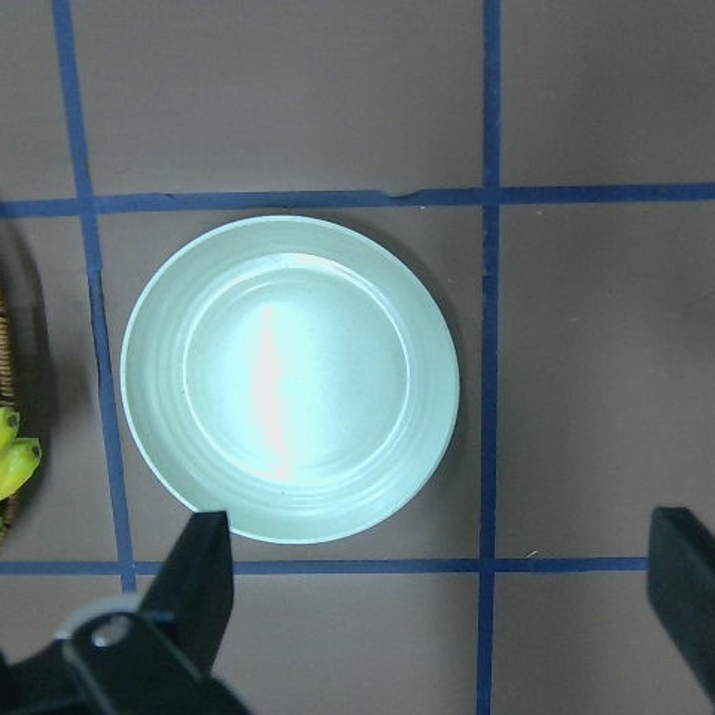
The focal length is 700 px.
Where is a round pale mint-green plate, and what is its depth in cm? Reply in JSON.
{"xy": [292, 373], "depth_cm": 42.5}
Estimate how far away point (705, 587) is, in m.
0.12
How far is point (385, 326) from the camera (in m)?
0.42
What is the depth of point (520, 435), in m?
0.44
